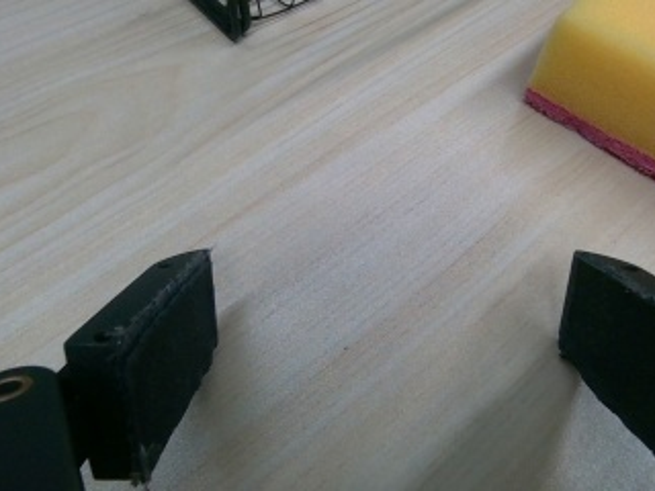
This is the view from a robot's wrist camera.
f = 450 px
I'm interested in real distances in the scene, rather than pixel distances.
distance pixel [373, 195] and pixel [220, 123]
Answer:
That's roughly 54 mm.
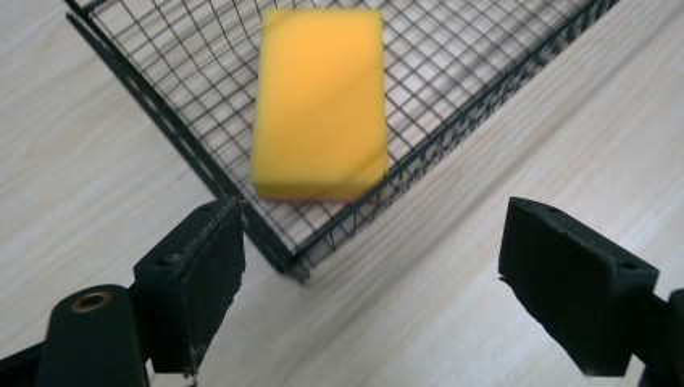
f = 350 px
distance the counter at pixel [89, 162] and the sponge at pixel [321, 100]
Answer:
That's roughly 150 mm.
